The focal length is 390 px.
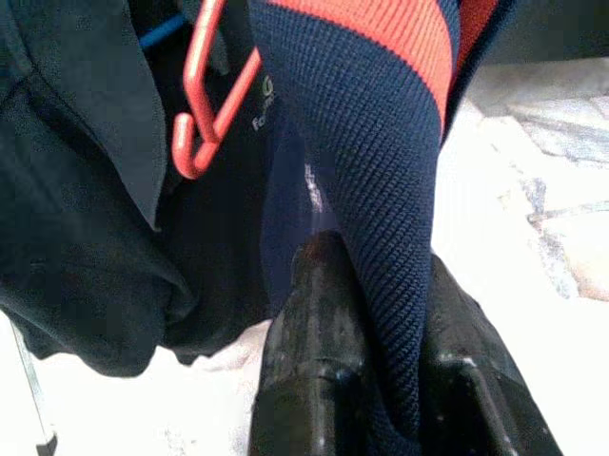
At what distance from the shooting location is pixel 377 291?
6.1 cm

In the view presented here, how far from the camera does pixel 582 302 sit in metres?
0.852

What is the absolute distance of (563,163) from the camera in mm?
1092

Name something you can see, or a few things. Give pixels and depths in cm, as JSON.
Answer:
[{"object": "navy-and-orange garment", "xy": [381, 142], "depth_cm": 5.8}]

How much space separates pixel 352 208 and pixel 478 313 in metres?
0.027

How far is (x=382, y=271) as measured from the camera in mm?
61

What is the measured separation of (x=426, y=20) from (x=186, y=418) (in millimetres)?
828

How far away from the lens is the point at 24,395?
2.528 feet

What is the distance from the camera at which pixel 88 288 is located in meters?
0.308

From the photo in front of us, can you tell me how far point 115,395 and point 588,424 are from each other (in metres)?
0.912

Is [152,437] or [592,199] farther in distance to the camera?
[592,199]

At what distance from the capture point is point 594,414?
0.723 m

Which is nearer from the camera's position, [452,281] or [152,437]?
[452,281]

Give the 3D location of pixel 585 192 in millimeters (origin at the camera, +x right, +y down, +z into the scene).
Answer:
(756, -80, 1028)

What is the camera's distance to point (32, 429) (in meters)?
0.732

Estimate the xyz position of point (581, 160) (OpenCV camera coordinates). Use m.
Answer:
(0.796, -0.179, 1.097)

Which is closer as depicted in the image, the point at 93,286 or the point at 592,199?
the point at 93,286

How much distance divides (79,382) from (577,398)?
39.06 inches
